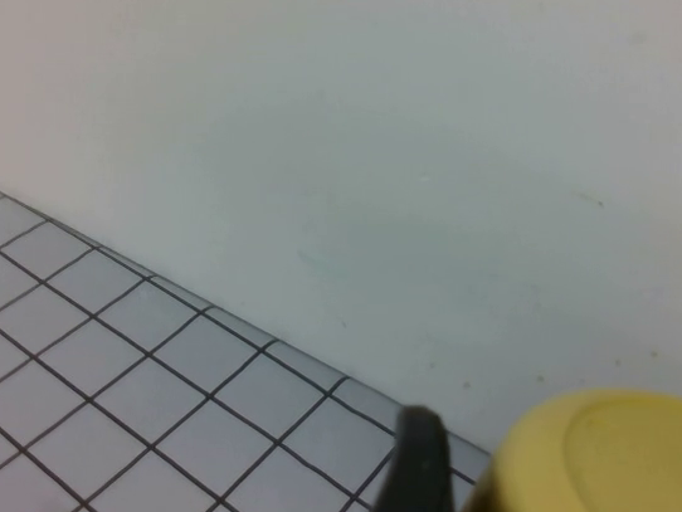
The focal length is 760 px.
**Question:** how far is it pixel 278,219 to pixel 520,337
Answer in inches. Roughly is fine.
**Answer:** About 4 inches

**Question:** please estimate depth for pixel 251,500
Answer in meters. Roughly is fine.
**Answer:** About 0.33 meters

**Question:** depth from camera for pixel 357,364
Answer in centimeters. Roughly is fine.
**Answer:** About 36 centimeters

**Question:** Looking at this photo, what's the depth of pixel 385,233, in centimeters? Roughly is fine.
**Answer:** About 29 centimeters

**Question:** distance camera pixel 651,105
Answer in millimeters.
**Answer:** About 197 millimeters

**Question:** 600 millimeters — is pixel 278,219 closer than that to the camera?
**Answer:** Yes

